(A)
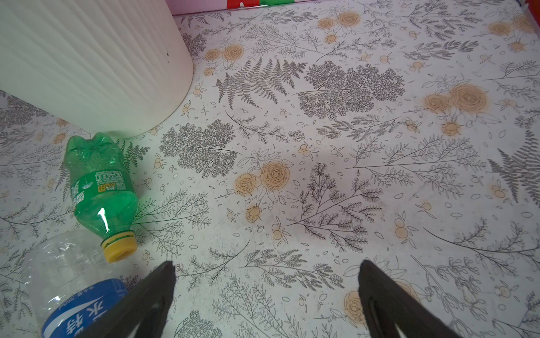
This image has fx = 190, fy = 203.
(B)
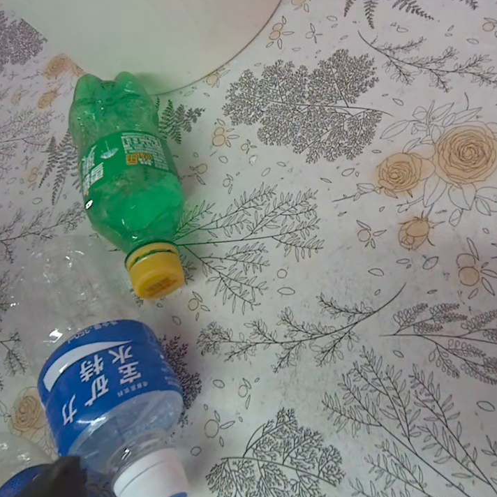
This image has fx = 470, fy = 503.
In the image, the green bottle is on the left.
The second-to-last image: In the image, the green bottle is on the left.
